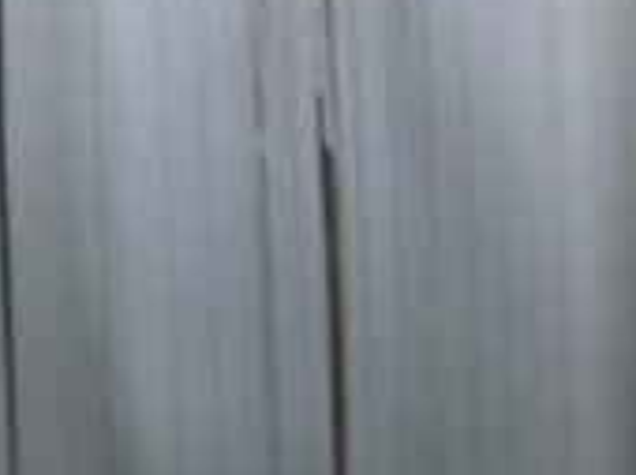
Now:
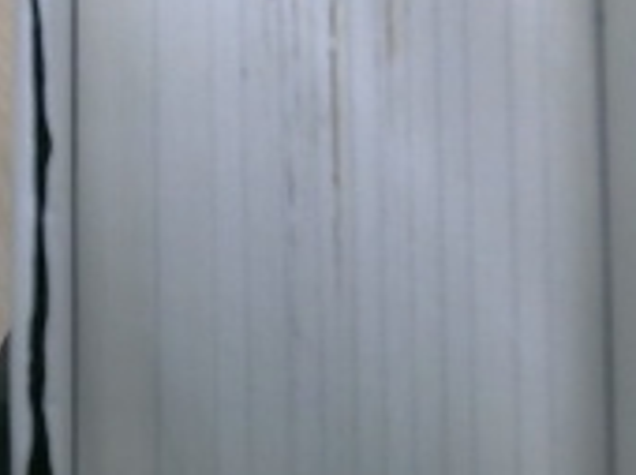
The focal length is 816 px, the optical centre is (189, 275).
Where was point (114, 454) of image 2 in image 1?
out of view
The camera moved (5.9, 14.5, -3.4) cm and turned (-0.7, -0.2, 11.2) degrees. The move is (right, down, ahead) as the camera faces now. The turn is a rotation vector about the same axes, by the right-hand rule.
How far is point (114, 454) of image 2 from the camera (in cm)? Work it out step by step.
In image 1: out of view, so can't triangulate
Depth ≈ 6.5 cm
